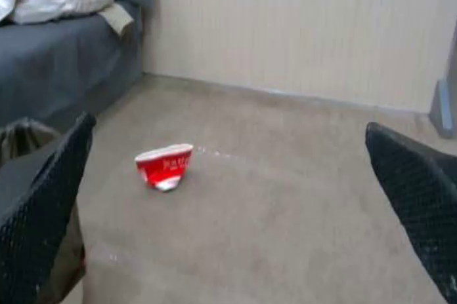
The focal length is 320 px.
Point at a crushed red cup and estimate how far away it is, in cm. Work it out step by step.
Location: (163, 166)
Edges: (141, 175), (188, 163)
Apparent size = √((188 - 141)² + (175 - 163)²) = 49 px
True size ≈ 13.3 cm
Depth = focal length · true size / apparent size = 320 · 13.3 / 49 = 86.9 cm
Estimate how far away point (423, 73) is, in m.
1.121
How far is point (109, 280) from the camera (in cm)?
67.0
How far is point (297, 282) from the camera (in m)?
0.655
